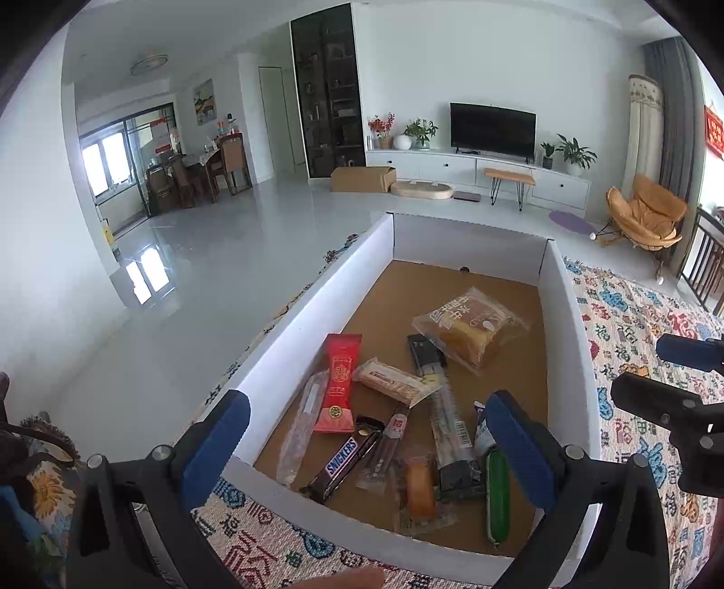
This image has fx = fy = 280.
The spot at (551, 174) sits 1.95 m from the camera.
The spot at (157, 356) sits 1.20 m from the camera.
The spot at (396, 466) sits 0.23 m from the camera.
